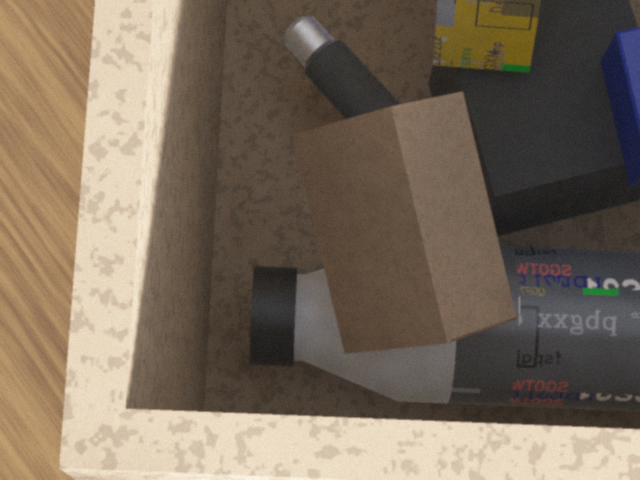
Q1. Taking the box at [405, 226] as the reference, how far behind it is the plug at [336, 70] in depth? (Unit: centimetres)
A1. 8 cm

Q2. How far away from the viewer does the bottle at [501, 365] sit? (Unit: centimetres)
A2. 46 cm

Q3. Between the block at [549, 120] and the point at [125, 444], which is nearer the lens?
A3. the point at [125, 444]

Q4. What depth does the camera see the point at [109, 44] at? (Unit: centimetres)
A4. 30 cm

